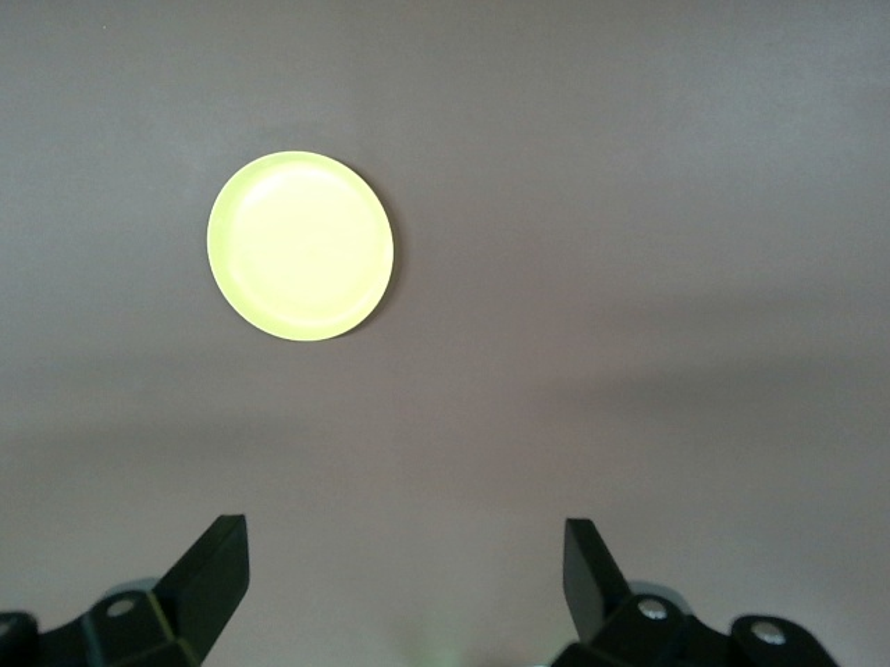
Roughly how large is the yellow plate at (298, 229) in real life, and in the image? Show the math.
Actual size ≈ 18.7 cm
Opposite edges: (300, 152), (300, 339)
Size in pixels = 339 − 152 = 187 px
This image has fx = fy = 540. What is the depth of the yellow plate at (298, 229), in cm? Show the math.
Distance = focal length × actual size / size in pixels = 540 × 18.7 / 187 = 54.0 cm
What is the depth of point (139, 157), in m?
0.536
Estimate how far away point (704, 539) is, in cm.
60.4
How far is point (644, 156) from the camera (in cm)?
51.6
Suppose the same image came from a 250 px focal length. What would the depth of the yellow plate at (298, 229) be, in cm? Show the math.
Distance = focal length × actual size / size in pixels = 250 × 18.7 / 187 = 25.0 cm
